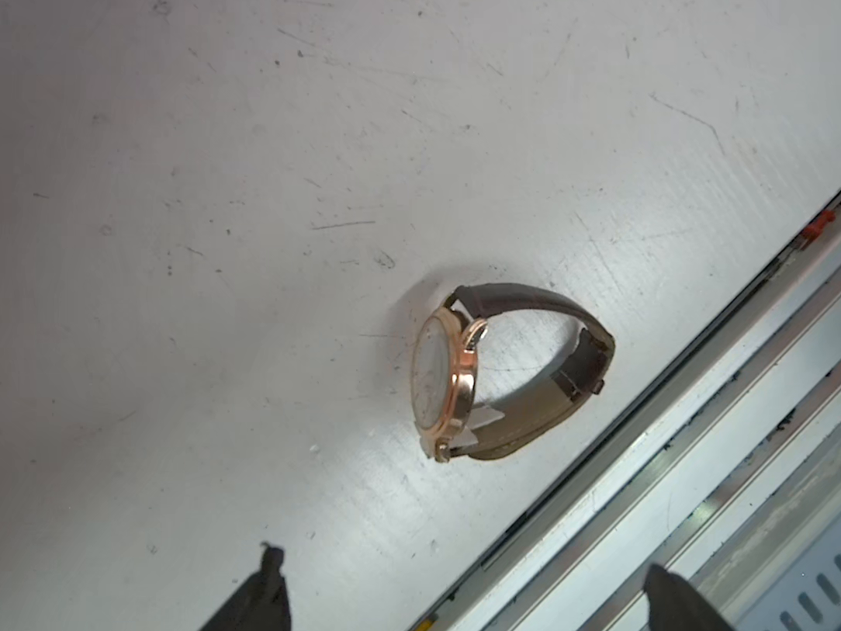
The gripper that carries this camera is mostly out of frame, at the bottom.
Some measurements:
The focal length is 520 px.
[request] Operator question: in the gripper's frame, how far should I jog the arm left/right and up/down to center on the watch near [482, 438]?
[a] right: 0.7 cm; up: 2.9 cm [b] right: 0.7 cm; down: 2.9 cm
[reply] b
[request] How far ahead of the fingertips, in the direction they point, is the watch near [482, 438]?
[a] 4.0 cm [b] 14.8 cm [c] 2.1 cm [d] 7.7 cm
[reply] d
